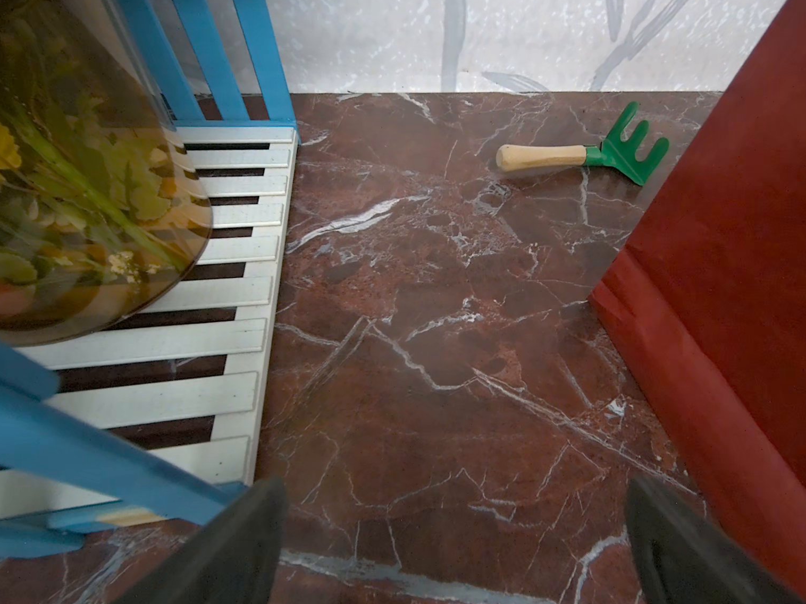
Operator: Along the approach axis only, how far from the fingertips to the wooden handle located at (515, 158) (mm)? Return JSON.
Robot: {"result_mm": 274}
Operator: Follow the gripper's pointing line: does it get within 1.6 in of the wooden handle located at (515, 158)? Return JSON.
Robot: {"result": false}
